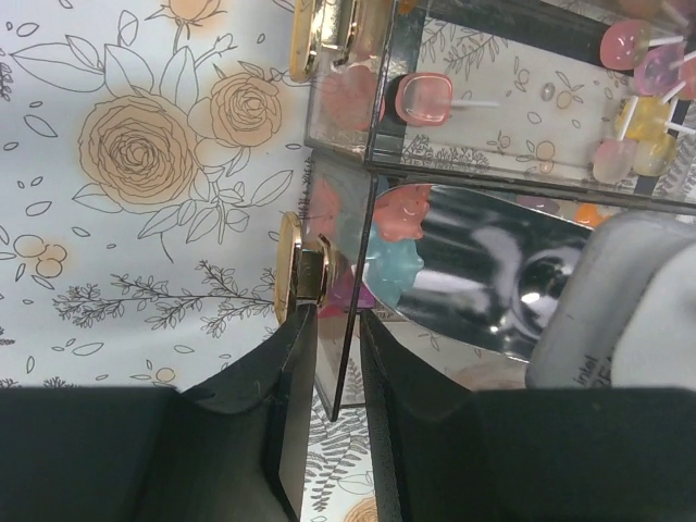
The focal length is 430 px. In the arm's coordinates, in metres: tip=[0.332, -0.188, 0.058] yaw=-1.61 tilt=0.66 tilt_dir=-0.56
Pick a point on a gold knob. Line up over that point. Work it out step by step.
Gold knob: at (306, 266)
Spot straight below the gripper: (331, 311)
Gap right in the picture: about -0.008 m
Gap up in the picture: about 0.015 m
Picture right, in the arm's axes = (cos(yaw), sin(yaw)) = (cos(-1.61), sin(-1.61)) = (-0.039, -0.999)
Picture up, in the arm's axes = (-sin(yaw), cos(yaw)) = (0.999, -0.039)
Move = gap right * picture right + gap up * picture up = -0.008 * (-0.039, -0.999) + 0.015 * (0.999, -0.039) = (0.015, 0.007) m
Target = tip + move = (0.332, -0.188) + (0.015, 0.007) = (0.347, -0.181) m
Distance to move = sqrt(0.015^2 + 0.007^2) = 0.017 m
Lined up before the move (within 0.02 m)? 0.017 < 0.02, so yes
